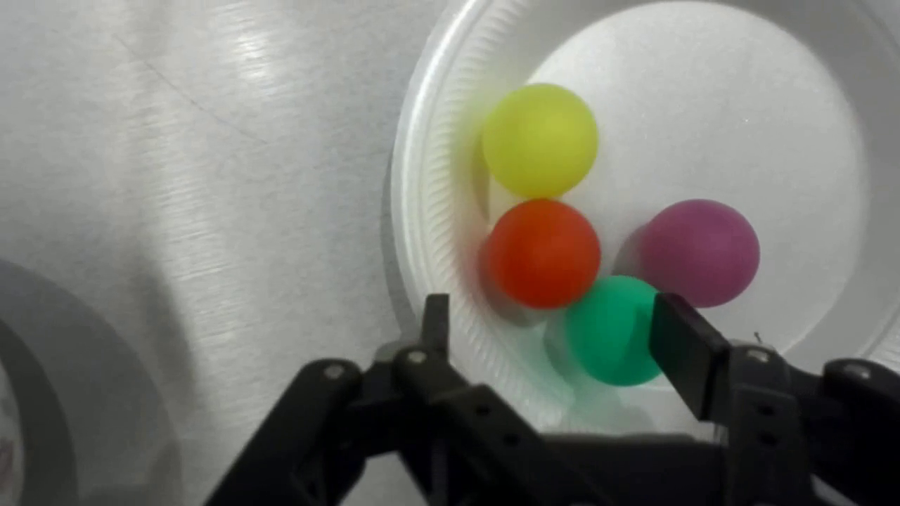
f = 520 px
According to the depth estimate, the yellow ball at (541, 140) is 165 mm from the camera.
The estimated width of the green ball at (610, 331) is 27 mm.
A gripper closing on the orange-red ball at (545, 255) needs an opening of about 38 mm.
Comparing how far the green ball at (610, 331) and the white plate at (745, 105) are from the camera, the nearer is the green ball.
